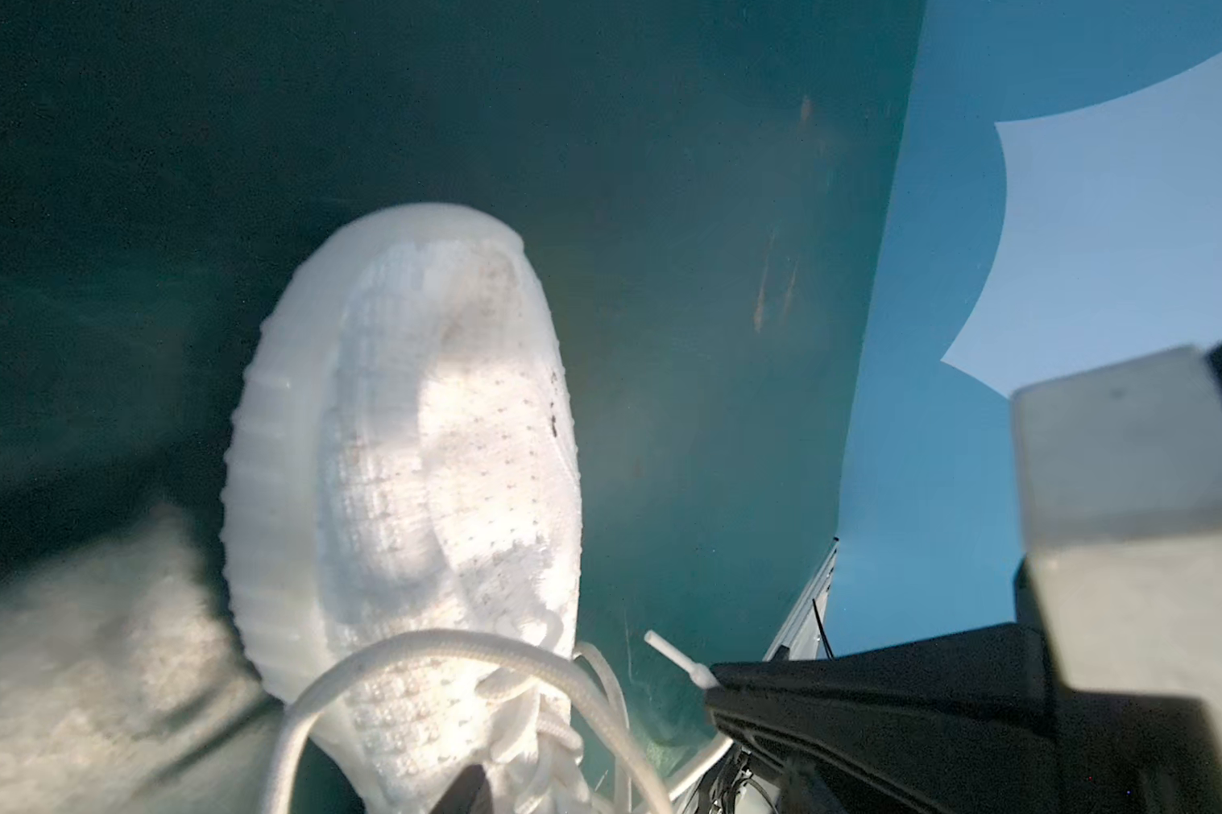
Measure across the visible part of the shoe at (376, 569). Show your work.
Real size ≈ 7.9 cm
Endpoints: (229, 586), (579, 547)
Apparent size = √((579 - 229)² + (586 - 547)²) = 352 px
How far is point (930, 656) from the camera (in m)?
0.13
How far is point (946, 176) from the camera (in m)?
0.53
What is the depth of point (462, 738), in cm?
12.1
